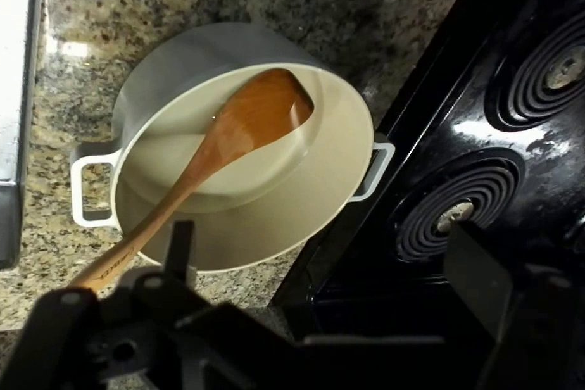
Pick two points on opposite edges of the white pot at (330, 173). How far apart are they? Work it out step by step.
Real span ≈ 24.5 cm
Edges: (122, 87), (318, 230)
Apparent span = √((318 − 122)² + (230 − 87)²) = 243 px
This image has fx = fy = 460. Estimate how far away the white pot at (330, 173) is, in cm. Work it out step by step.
Depth = focal length × real span ÷ apparent span = 460 × 24.5 ÷ 243 = 46.4 cm
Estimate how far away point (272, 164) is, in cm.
53.4
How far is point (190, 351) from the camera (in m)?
0.094
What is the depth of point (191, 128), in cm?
45.9
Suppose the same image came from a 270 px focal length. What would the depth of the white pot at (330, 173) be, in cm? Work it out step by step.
Depth = focal length × real span ÷ apparent span = 270 × 24.5 ÷ 243 = 27.2 cm
